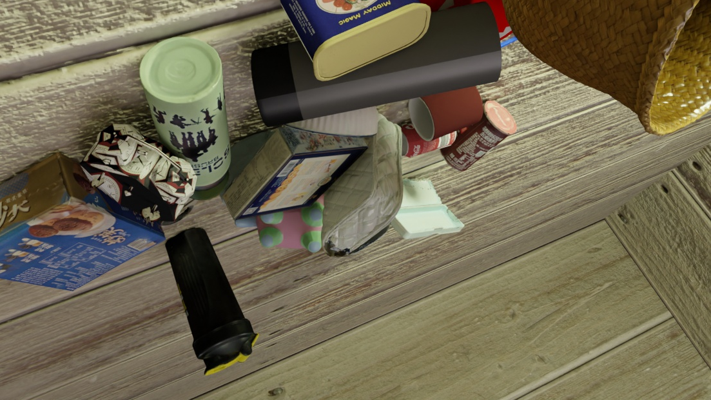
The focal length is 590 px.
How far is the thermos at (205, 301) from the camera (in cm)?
94.1
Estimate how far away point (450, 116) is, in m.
0.85
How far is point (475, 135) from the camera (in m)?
1.01
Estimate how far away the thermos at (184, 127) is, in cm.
64.2
